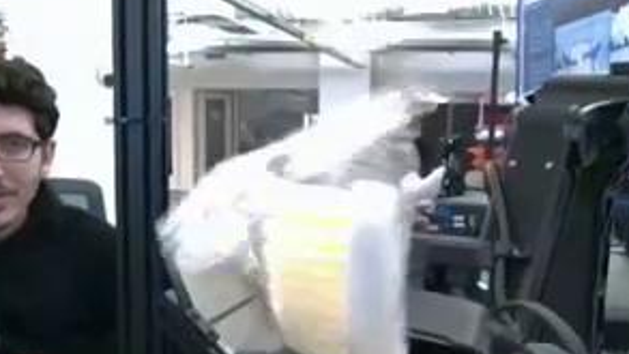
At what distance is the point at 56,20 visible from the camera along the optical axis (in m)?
4.438

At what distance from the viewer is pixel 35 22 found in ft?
14.609

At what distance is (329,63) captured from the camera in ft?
16.596

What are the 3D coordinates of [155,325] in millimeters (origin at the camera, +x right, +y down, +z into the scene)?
(-133, 125, 588)

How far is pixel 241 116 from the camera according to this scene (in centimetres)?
510.7

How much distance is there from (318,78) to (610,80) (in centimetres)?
463.2

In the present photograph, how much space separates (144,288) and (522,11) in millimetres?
1050

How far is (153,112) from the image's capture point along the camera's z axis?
58.6 cm

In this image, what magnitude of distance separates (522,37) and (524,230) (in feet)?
3.487

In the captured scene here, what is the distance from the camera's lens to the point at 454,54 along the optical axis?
498.7 cm

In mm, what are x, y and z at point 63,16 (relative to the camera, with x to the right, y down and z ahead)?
(-1510, -960, 4433)

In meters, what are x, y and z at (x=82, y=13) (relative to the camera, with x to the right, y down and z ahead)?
(-1.393, -0.973, 4.430)

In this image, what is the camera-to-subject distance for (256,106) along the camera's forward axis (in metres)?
5.098

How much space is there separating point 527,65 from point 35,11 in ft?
12.488

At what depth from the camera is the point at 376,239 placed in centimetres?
9.4

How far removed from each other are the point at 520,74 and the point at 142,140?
99.4 cm

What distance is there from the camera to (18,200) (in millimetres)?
985
